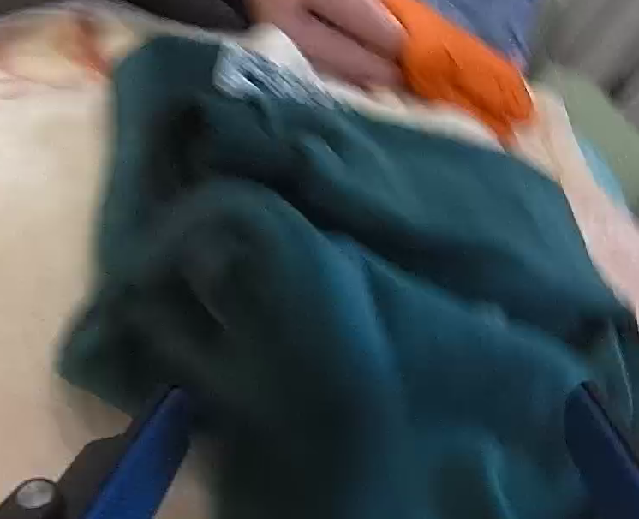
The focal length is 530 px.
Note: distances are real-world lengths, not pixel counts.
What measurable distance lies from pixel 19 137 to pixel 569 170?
102.9cm

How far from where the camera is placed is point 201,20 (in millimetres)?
468

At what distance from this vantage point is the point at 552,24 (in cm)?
159.7

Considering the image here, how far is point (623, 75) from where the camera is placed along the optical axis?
4.673 ft

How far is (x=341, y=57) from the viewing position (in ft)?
1.844

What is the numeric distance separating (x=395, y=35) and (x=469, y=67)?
0.105 metres

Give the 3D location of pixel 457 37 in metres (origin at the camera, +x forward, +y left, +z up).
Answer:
(0.623, -0.175, 0.288)

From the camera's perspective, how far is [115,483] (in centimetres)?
8.0

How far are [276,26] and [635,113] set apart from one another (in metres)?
1.357

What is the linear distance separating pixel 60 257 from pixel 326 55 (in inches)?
15.94

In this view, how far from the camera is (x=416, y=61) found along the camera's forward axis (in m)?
0.588

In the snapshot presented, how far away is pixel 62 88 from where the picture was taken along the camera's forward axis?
0.329 metres

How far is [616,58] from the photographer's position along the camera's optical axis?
1.438 meters

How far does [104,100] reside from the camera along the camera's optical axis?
1.112ft

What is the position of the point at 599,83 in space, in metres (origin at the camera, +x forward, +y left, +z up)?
(1.496, -0.914, 0.586)

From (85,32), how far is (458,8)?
1150mm

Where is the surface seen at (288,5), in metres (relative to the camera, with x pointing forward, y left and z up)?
(0.495, 0.036, 0.259)
